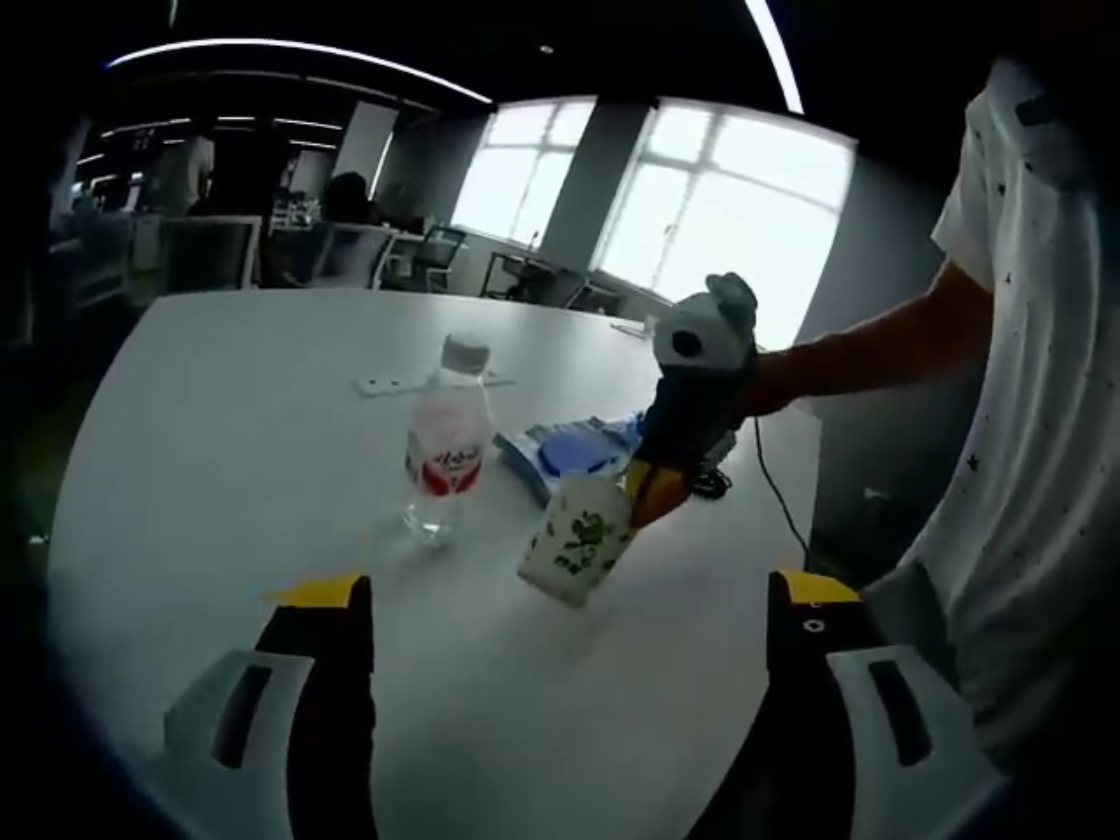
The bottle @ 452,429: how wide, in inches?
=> 2.3 in
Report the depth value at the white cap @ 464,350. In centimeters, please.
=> 22.8 cm
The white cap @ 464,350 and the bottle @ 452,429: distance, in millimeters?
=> 54 mm
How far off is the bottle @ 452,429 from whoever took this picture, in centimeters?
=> 24.1 cm
